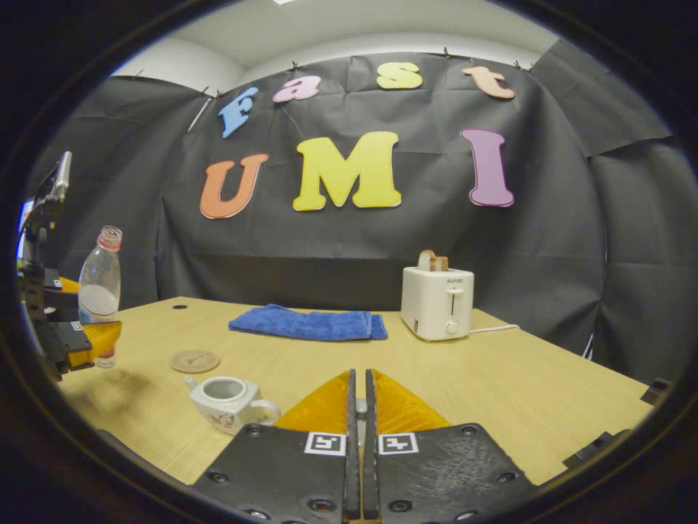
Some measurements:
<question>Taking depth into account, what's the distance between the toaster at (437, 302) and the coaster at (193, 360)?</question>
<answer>19.1in.</answer>
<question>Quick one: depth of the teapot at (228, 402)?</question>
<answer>5.9in.</answer>
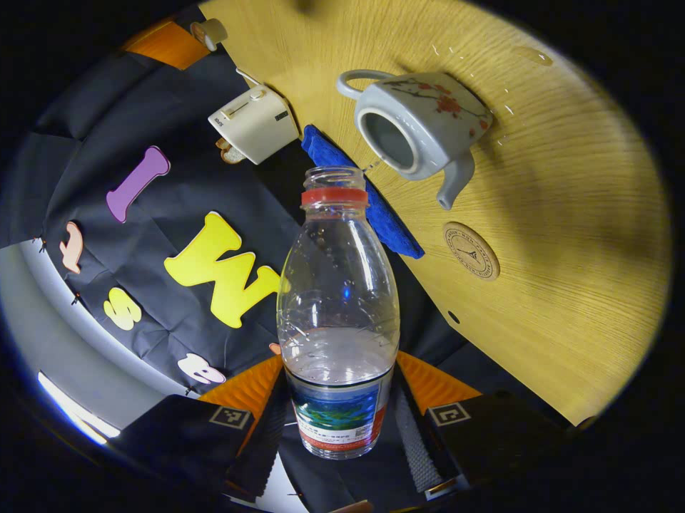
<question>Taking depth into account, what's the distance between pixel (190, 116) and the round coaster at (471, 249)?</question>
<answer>31.6in.</answer>
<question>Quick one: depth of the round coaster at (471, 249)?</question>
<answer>12.4in.</answer>
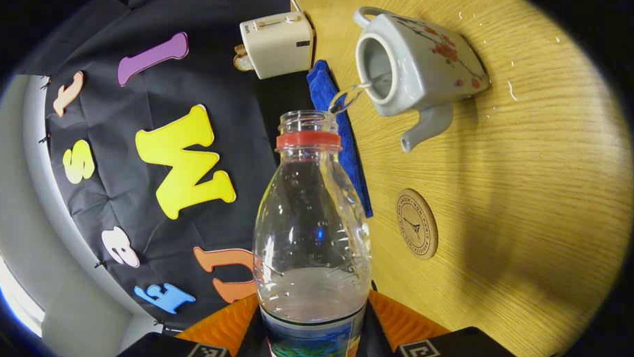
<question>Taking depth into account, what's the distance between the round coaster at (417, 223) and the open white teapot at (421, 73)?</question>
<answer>10.4in.</answer>
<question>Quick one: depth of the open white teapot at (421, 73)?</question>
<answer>3.9in.</answer>
